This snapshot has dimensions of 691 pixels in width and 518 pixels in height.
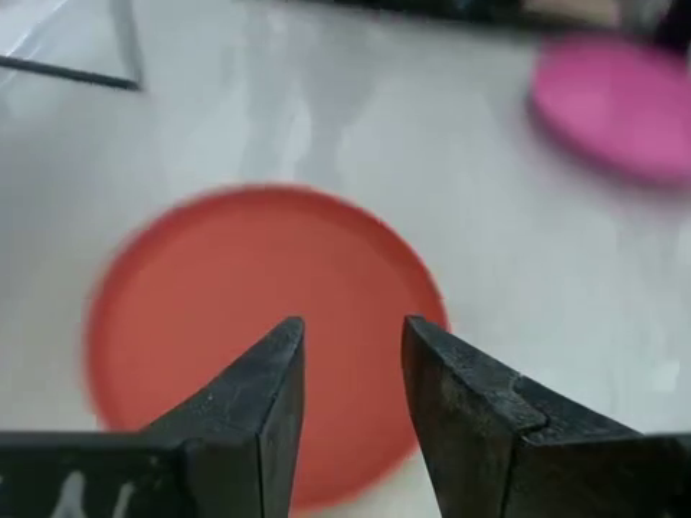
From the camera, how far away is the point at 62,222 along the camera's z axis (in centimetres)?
30.7

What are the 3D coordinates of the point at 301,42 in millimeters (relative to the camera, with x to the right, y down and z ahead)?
(-47, -227, 487)

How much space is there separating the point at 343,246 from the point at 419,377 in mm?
223

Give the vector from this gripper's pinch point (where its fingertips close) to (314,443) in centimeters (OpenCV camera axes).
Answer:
(-1.8, 7.2, 12.1)

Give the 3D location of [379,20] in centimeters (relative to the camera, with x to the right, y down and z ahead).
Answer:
(3.8, -27.3, 53.7)

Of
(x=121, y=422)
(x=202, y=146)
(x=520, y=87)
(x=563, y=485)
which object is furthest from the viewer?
(x=520, y=87)

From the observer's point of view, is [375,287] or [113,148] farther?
[113,148]

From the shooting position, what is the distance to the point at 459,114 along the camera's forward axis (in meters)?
0.46

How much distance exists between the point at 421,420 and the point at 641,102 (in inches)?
20.87

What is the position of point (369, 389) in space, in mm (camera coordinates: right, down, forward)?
(13, 72, 257)

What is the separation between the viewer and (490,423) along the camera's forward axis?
0.215 ft

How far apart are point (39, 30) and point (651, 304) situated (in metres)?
0.58

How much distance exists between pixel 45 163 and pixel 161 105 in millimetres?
108

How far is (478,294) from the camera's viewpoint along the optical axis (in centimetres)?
32.9

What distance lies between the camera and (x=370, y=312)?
0.946 ft

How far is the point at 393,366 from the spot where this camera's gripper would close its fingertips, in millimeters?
164

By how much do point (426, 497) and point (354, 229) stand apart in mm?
166

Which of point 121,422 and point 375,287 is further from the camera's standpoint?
point 375,287

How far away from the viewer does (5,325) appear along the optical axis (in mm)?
256

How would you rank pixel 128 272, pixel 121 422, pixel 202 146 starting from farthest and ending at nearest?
1. pixel 202 146
2. pixel 128 272
3. pixel 121 422

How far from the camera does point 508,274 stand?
345 mm

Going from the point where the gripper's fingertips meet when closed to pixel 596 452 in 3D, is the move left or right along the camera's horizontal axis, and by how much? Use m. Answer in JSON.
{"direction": "right", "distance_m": 0.021}

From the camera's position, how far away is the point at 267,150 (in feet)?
1.26

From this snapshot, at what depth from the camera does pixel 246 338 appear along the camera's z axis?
0.869ft

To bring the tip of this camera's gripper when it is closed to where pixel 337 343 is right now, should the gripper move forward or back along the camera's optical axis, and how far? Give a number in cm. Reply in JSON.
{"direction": "forward", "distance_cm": 16.3}

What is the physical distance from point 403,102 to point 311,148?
0.12 metres
